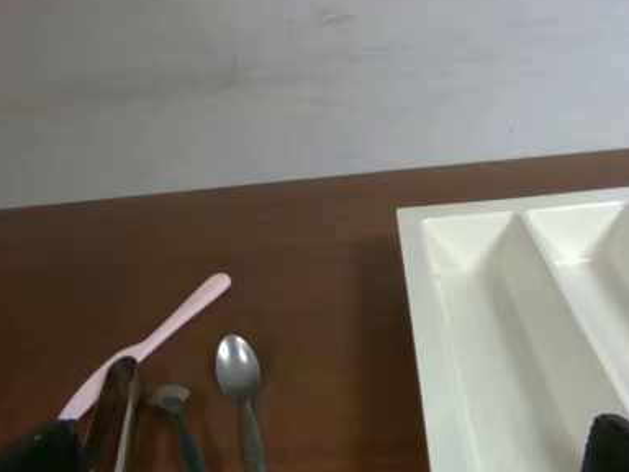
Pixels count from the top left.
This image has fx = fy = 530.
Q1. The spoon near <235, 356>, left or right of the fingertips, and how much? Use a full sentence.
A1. Lining my fingers up with the spoon near <235, 356> takes a sideways move of 6.4 centimetres to the left.

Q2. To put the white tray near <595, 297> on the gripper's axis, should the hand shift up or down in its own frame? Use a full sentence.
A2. In the gripper's own frame, the vertical direction toward the white tray near <595, 297> is down.

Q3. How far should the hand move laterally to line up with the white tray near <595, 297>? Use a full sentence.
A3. Seen from the wrist camera, the white tray near <595, 297> is offset from the fingertips by 18.5 centimetres to the right.

